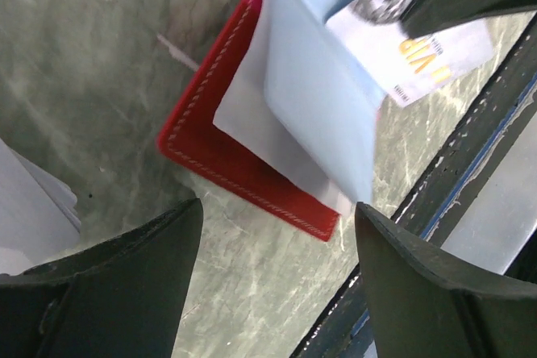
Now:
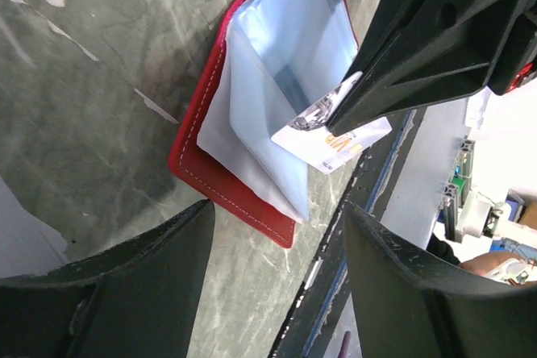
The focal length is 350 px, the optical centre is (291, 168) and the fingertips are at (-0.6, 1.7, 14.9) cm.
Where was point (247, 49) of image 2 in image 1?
out of view
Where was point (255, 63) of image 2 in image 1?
[302, 14]
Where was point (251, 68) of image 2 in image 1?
[298, 21]
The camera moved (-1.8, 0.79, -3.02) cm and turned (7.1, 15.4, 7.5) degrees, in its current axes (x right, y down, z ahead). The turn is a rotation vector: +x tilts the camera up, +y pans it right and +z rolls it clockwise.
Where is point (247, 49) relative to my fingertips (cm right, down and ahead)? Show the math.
Same point in image 1: out of view, so can't triangulate
Depth by eye ≈ 16.3 cm
Right of the camera = (x - centre x) × depth / focal length = (247 - 291) × 16.3 / 350 = -2.0 cm
Down from the camera = (y - centre y) × depth / focal length = (49 - 168) × 16.3 / 350 = -5.5 cm
Offset = (right, down, depth) - fingertips = (-2.0, -5.5, 16.3) - (-0.6, 1.7, 14.9) = (-1.4, -7.2, 1.4) cm
Would closing now pinch that exact spot? no
